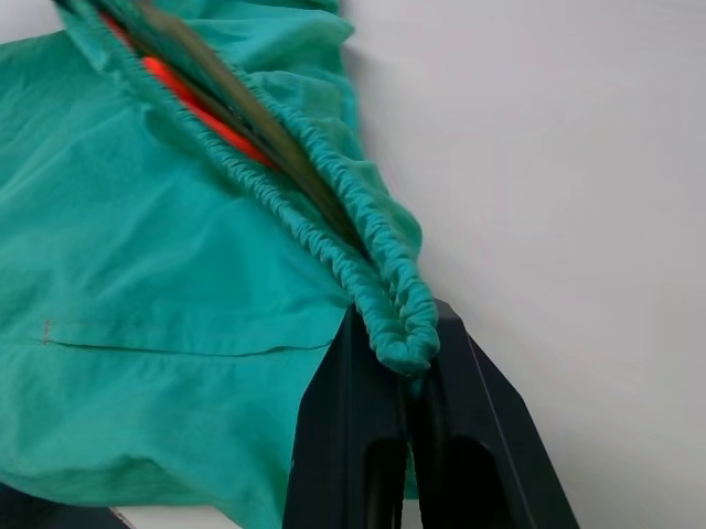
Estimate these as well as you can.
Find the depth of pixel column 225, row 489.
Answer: 116 millimetres
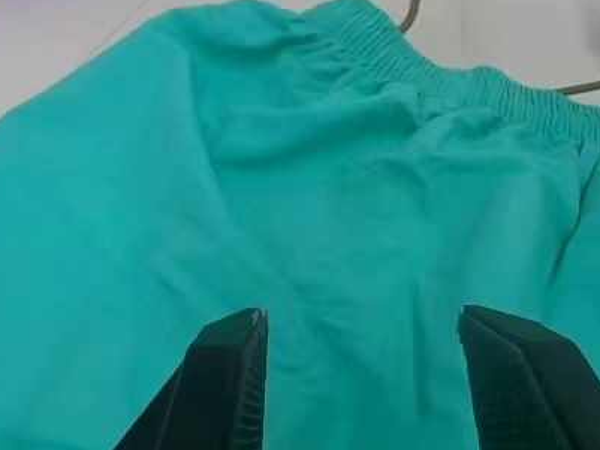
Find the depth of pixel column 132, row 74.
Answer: 267 millimetres
